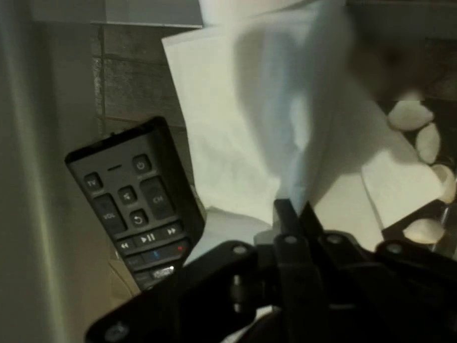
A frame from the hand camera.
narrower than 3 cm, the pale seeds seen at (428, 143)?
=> yes
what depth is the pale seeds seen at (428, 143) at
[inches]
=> 7.6 in
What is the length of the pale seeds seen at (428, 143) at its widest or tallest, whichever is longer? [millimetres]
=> 21 mm
